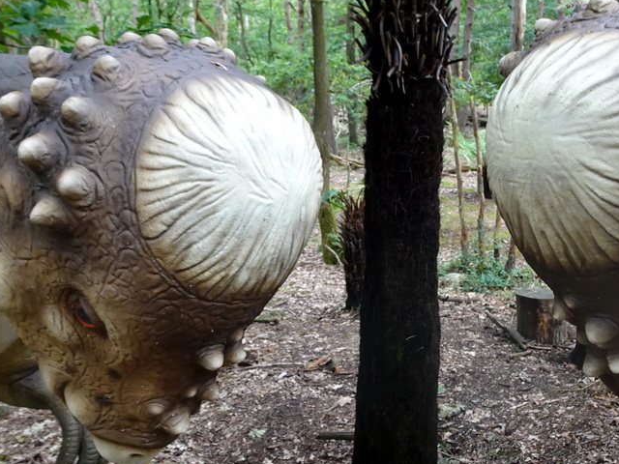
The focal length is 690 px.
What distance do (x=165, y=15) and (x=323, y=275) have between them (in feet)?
27.3

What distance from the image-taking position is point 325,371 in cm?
488

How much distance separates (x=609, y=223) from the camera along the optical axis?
1053 mm

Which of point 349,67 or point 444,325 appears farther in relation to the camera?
point 349,67

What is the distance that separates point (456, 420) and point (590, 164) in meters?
3.18

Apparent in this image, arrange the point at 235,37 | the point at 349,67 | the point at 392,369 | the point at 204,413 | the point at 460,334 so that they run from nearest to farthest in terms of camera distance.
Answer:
the point at 392,369 < the point at 204,413 < the point at 460,334 < the point at 349,67 < the point at 235,37

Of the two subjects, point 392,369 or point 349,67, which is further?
point 349,67

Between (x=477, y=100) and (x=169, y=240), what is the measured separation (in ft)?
20.7

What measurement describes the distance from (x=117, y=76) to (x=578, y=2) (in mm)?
883

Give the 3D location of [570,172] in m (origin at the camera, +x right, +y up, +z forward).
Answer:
(0.41, 0.09, 1.04)

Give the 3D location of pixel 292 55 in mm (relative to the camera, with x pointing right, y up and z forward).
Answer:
(-277, 3067, 12099)

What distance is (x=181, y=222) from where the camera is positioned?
122 cm

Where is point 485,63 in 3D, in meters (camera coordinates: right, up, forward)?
(3.72, 3.58, 14.32)

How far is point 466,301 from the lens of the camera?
6.38 meters

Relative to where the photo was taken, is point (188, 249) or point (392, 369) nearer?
point (188, 249)

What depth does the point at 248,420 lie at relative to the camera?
13.6 ft

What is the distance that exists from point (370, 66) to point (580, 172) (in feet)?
4.88

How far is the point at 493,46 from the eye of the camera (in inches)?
633

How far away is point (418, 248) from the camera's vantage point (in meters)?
2.63

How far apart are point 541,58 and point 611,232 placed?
0.32 meters

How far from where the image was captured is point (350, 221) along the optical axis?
617 centimetres

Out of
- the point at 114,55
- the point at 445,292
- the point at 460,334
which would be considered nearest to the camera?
the point at 114,55

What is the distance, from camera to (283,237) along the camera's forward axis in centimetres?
129
